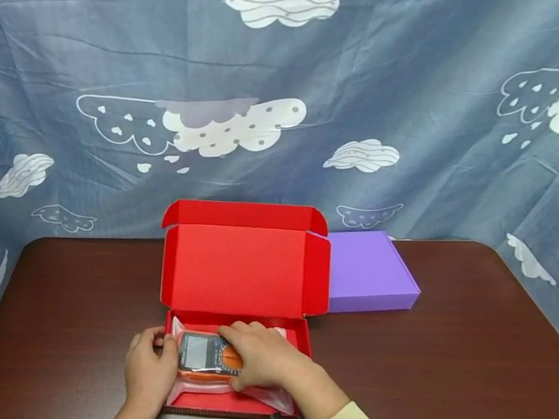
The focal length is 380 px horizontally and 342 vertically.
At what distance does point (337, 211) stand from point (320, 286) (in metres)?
0.23

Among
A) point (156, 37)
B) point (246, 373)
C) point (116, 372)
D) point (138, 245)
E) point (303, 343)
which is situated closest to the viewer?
point (156, 37)

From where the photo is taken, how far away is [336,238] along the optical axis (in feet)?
2.54

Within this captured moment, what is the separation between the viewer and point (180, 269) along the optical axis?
2.071 feet

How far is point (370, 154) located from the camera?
0.74 m

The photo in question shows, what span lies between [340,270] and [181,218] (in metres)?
0.31

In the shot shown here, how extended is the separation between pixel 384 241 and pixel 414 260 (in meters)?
0.16

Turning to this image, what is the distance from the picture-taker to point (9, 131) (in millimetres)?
505

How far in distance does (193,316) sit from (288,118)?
0.39 meters

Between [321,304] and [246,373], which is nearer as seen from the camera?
[246,373]

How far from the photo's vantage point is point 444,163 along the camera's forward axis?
75.5 cm

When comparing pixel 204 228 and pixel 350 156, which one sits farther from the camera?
pixel 350 156

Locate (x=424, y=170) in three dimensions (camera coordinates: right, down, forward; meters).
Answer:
(0.251, -0.076, 0.756)

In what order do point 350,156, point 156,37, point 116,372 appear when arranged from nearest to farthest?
point 156,37, point 116,372, point 350,156

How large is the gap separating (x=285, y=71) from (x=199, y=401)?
20.53 inches

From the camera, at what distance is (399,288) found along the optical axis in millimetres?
725

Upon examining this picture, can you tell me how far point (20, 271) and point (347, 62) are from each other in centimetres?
70.7

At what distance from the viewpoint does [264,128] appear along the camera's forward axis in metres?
0.58

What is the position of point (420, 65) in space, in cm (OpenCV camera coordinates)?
(19.2, -22.5, 60.7)

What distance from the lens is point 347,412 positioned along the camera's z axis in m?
0.44

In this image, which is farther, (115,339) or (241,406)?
(115,339)

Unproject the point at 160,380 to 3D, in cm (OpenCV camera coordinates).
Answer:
(-16.0, 26.1, 48.1)

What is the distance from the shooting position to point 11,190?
535 millimetres
